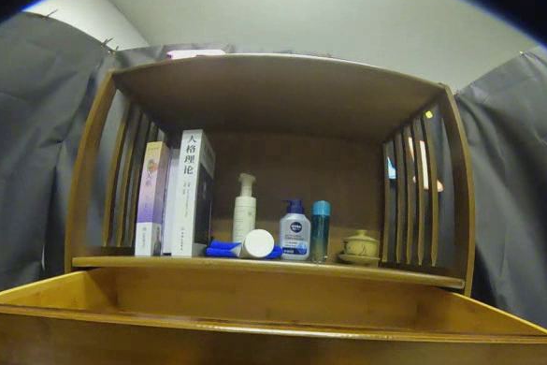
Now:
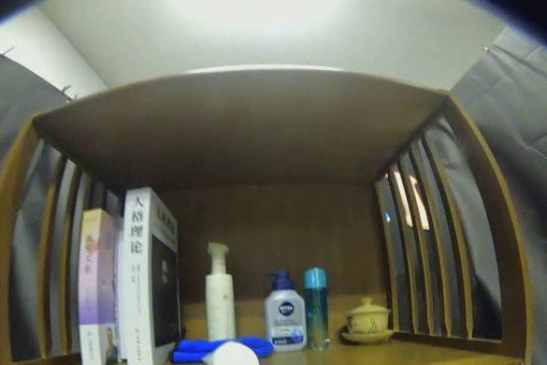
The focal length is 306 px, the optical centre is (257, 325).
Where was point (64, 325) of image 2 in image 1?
[122, 223]
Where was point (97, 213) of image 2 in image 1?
[159, 144]
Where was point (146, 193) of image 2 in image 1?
[198, 133]
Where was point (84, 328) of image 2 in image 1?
[141, 224]
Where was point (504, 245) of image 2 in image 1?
[459, 197]
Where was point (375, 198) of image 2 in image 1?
[381, 156]
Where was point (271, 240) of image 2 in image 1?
[290, 177]
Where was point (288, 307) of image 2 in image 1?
[297, 226]
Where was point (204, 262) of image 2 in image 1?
[235, 187]
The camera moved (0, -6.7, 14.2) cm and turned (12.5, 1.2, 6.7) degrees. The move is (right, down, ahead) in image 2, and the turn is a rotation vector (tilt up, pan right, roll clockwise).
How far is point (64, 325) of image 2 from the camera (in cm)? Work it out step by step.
Same point in image 1: (122, 223)
Lens distortion: too large to triangulate
Depth ≈ 36.1 cm
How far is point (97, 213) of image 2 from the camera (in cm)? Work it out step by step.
Same point in image 1: (159, 144)
Lens distortion: too large to triangulate
Depth ≈ 34.4 cm
